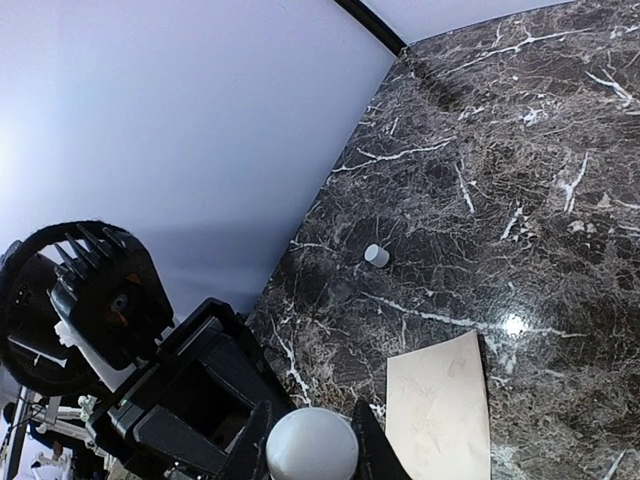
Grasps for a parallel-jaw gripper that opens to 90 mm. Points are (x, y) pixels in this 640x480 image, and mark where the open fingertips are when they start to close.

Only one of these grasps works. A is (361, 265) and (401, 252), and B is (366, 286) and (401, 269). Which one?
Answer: A

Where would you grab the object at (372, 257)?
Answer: [[371, 272], [389, 244]]

